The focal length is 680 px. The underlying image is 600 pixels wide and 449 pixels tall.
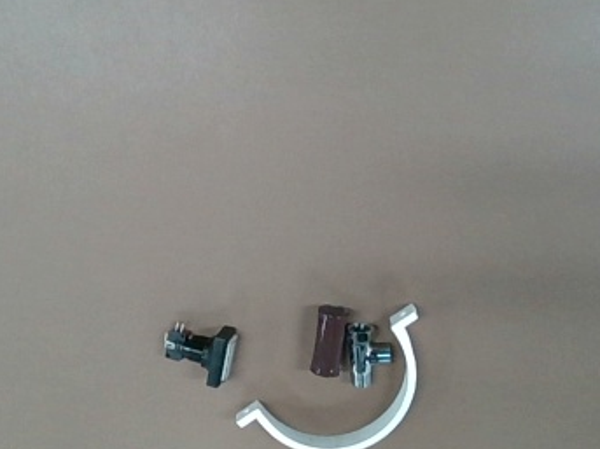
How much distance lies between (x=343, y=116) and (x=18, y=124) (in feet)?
0.949

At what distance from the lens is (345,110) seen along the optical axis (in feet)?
1.948

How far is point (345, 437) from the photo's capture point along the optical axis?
652 millimetres

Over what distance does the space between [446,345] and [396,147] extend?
0.192 metres

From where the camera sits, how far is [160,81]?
1.934 feet

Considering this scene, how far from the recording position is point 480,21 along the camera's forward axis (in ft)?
1.895

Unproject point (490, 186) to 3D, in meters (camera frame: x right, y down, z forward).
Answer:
(0.168, -0.034, 0.606)

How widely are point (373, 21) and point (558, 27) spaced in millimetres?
155

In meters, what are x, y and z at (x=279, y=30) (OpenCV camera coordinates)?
(-0.018, -0.165, 0.580)

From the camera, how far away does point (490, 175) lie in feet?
1.982

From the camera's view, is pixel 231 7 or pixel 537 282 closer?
pixel 231 7

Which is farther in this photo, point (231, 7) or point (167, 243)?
point (167, 243)

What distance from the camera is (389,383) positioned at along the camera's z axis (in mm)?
645

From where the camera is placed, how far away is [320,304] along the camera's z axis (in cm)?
63.1

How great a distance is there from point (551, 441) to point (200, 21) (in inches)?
20.09

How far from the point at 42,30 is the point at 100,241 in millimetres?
192

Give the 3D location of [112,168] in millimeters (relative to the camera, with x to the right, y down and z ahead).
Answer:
(-169, -50, 606)

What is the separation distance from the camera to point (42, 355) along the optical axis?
0.644 meters

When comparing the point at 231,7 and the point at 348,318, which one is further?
the point at 348,318

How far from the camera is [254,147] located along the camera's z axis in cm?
60.1

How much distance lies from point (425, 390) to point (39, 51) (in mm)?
469
